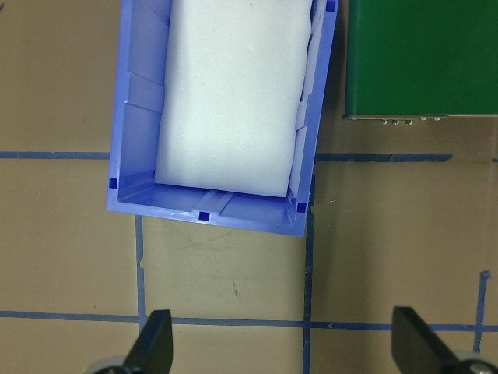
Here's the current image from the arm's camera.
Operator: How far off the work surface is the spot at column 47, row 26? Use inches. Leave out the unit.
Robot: 0.0
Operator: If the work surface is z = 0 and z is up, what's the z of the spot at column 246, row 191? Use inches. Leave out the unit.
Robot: 1.5
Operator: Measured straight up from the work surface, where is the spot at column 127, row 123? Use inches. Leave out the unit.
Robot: 5.0
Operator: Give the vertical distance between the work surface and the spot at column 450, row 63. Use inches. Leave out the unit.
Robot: 2.6
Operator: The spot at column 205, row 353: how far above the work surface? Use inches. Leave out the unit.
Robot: 0.0
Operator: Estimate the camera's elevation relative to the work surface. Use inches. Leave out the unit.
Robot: 19.2
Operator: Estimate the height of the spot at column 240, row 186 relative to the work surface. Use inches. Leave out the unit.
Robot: 1.4
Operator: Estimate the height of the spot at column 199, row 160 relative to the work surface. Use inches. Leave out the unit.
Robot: 1.5
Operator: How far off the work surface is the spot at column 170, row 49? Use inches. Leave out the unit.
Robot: 1.4
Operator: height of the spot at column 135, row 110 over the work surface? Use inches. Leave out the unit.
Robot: 4.4
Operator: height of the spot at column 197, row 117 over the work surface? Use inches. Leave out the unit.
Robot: 1.4
